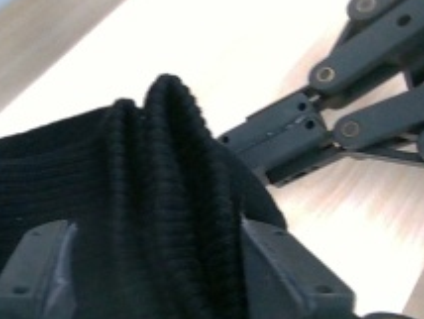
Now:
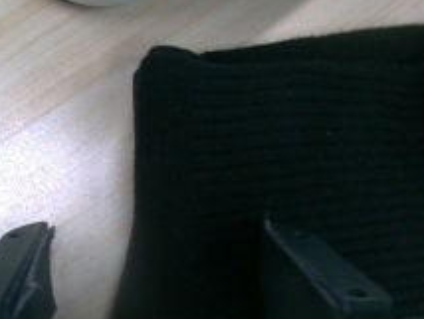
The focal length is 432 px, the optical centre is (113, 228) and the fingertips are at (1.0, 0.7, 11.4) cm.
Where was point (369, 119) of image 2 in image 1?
[62, 203]
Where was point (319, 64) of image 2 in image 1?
[2, 164]
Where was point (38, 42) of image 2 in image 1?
out of view
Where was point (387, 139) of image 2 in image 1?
[82, 216]
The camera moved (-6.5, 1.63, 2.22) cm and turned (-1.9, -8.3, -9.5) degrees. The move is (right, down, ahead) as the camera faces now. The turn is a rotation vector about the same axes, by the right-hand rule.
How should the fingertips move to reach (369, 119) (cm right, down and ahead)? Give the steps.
Same point in image 1: (62, 203)
Lens distortion: small
Corrected for the turn = (62, 203) rotated by (1.9, 8.3, 9.5) degrees = (130, 186)
Parallax in x = 130 - 369 = -239 px
Pixels from centre = 130 - 113 = 17 px
Depth = (focal length × move right - pixels from centre × move ahead) / parallax = (432 × (-6.5) - 17 × 2.22) / (-239) = (-2808 - 37.74) / (-239) = -2845.74 / (-239) = 11.9 cm
Right of the camera = (x - centre x) × depth / focal length = (369 - 113) × 11.9 / 432 = 7.1 cm
Down from the camera = (y - centre y) × depth / focal length = (119 - 228) × 11.9 / 432 = -3.0 cm
Offset = (right, down, depth) - fingertips = (7.1, -3.0, 11.9) - (1.0, 0.7, 11.4) = (6.1, -3.7, 0.5) cm
Between the fingers? no
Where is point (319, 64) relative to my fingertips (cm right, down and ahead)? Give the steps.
Same point in image 1: (2, 164)
Lens distortion: small
Corrected for the turn = (2, 164) rotated by (1.9, 8.3, 9.5) degrees = (79, 139)
Parallax in x = 79 - 319 = -240 px
Pixels from centre = 79 - 113 = -34 px
Depth = (focal length × move right - pixels from centre × move ahead) / parallax = (432 × (-6.5) - (-34) × 2.22) / (-240) = (-2808 - (-75.48)) / (-240) = -2732.52 / (-240) = 11.4 cm
Right of the camera = (x - centre x) × depth / focal length = (319 - 113) × 11.4 / 432 = 5.4 cm
Down from the camera = (y - centre y) × depth / focal length = (64 - 228) × 11.4 / 432 = -4.3 cm
Offset = (right, down, depth) - fingertips = (5.4, -4.3, 11.4) - (1.0, 0.7, 11.4) = (4.4, -5.0, 0.0) cm
Between the fingers? no
